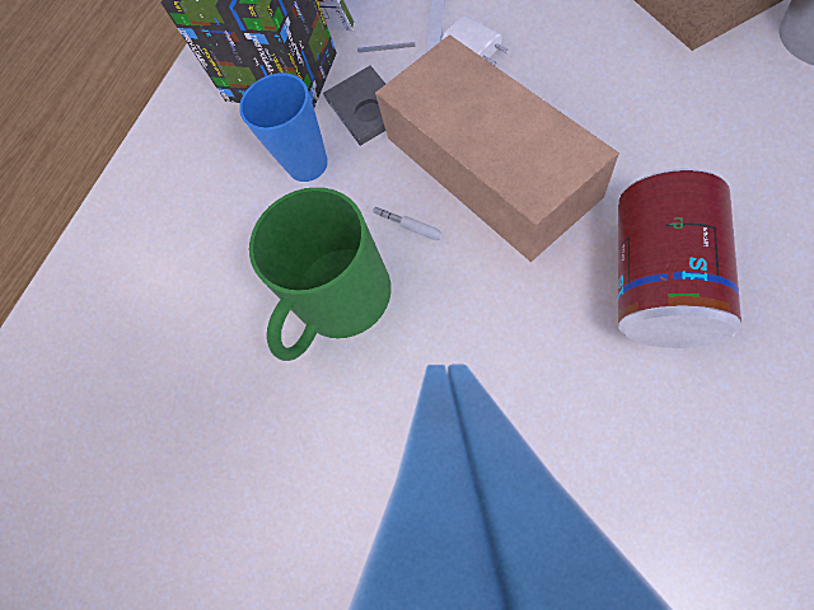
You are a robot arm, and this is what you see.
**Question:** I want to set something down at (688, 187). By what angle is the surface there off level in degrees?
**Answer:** 1

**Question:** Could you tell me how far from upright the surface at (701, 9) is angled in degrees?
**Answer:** 80

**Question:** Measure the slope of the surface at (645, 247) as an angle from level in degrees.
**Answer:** 45

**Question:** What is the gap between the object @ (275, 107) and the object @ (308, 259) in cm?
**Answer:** 7

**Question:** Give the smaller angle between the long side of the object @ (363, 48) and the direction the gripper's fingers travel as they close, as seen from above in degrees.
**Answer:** 2

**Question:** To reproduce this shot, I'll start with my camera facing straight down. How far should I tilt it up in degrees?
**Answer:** 24

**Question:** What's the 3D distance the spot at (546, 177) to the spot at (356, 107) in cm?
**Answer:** 22

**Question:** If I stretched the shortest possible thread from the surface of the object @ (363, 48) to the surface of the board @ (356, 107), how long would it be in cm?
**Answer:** 3

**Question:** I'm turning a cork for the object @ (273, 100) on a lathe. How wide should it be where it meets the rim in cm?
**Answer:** 5

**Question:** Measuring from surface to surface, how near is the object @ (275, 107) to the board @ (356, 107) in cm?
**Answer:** 3

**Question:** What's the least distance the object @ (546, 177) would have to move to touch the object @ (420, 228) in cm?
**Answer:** 3

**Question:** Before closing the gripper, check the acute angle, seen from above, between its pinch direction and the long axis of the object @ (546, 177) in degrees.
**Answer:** 49

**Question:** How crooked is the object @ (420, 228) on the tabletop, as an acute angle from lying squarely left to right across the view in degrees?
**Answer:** 29

